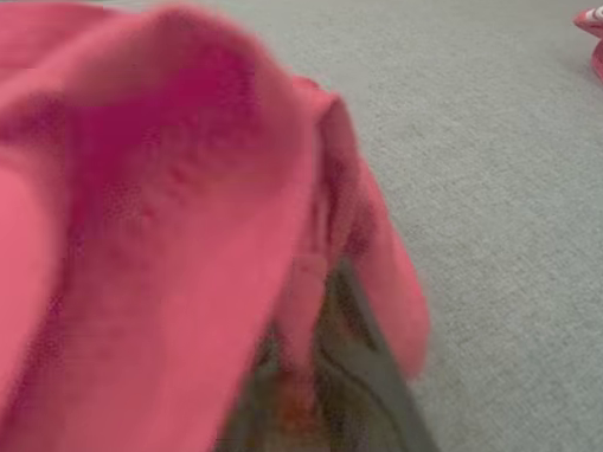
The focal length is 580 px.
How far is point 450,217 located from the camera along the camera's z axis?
20.7cm

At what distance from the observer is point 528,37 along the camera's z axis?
1.204 ft

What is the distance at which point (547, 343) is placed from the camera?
0.573 ft

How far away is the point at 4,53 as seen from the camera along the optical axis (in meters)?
0.14

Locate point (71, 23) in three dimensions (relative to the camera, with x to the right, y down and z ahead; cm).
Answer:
(-5.6, -5.0, 13.9)

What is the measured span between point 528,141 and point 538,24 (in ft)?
0.59

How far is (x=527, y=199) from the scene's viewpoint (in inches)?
8.81

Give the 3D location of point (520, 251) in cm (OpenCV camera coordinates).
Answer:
(7.6, 0.9, 20.1)

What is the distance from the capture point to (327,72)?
270 millimetres

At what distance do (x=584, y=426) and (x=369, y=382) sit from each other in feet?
0.37

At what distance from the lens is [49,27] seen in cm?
14.1

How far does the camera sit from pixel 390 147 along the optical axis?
23.0 cm

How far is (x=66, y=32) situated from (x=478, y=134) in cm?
17.6

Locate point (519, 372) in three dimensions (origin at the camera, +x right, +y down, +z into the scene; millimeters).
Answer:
(62, 42, 165)

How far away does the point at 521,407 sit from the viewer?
0.16 metres
